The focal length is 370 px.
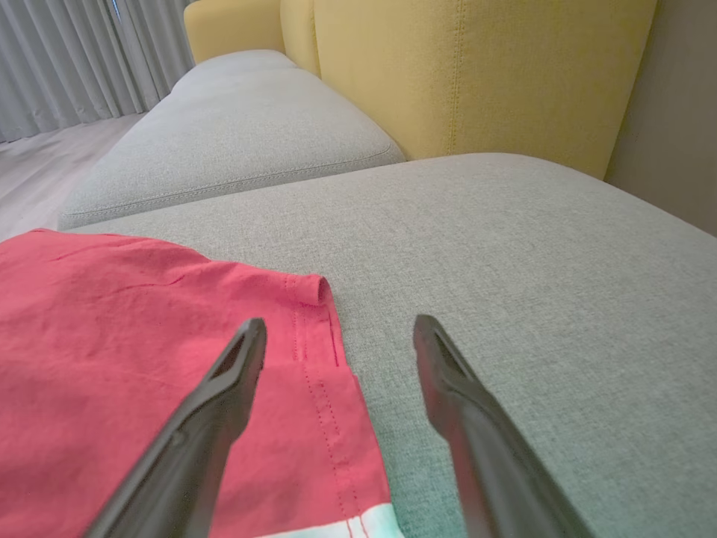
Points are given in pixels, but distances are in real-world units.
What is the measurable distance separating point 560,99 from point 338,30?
2.319 ft

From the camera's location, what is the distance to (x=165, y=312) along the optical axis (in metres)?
0.173

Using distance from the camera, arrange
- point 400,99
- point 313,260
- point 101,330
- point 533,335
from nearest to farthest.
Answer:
1. point 101,330
2. point 533,335
3. point 313,260
4. point 400,99

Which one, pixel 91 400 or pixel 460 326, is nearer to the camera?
pixel 91 400

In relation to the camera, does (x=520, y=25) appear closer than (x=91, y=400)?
No

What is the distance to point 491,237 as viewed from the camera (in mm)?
260

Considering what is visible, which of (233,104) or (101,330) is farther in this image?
(233,104)

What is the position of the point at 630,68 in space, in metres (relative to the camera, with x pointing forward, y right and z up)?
(0.536, 0.373, 0.275)

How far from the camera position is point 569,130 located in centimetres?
56.5

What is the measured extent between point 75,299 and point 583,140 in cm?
66.0

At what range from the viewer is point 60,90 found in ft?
9.359

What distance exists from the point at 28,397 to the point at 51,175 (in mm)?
2351

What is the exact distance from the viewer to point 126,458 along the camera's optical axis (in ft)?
0.405

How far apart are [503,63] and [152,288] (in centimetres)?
50.7

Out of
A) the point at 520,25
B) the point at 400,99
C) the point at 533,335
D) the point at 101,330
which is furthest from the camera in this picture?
the point at 400,99

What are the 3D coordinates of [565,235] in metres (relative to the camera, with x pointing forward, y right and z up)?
(0.259, 0.140, 0.022)

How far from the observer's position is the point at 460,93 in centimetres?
52.0

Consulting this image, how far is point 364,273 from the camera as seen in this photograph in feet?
0.756

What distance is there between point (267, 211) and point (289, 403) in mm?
214

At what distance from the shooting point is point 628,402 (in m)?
0.151

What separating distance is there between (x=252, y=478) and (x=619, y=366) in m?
0.163

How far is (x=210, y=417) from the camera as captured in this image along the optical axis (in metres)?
0.070

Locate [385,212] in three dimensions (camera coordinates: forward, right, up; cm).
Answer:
(30.2, 2.1, 4.5)
